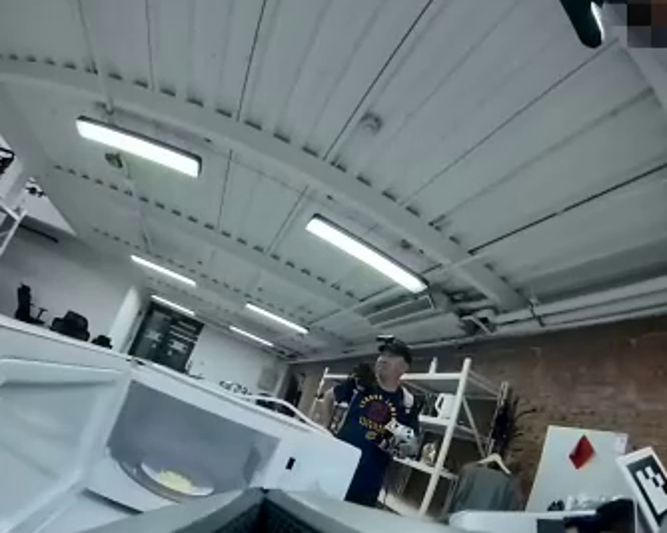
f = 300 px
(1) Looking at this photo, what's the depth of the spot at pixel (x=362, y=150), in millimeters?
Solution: 2129 millimeters or so.
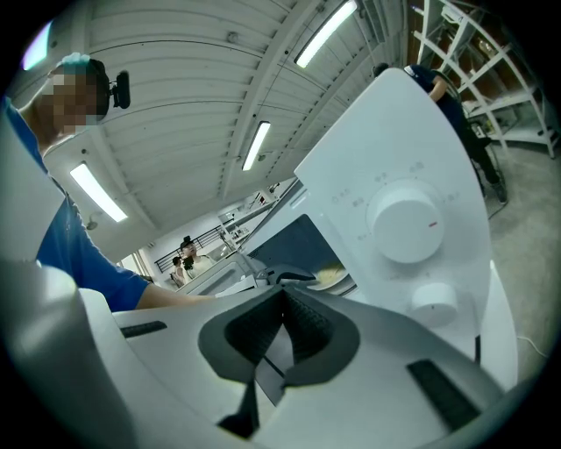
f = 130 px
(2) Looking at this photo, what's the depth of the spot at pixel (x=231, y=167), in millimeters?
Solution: 2478 millimeters or so.
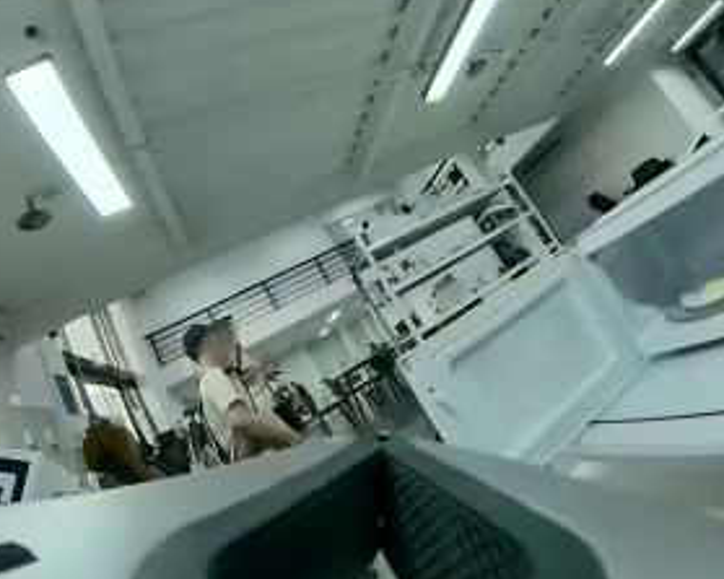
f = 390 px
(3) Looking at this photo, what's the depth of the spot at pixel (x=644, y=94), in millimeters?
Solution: 3439 millimeters or so.
